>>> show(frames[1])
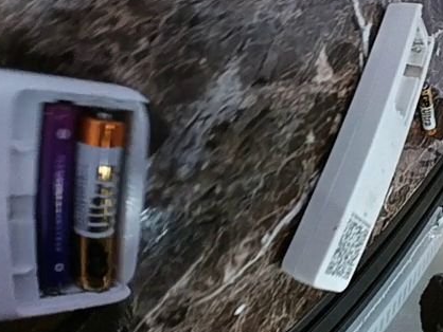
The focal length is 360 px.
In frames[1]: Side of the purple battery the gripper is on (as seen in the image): right
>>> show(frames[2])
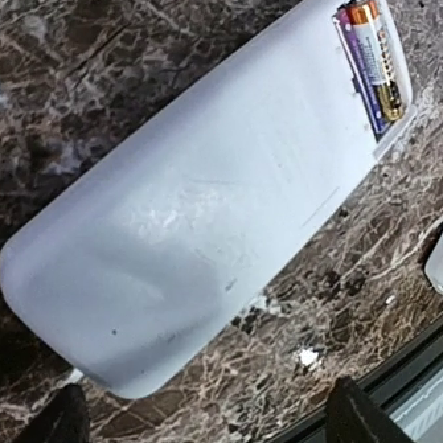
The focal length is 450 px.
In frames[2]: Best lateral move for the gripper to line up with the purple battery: right.
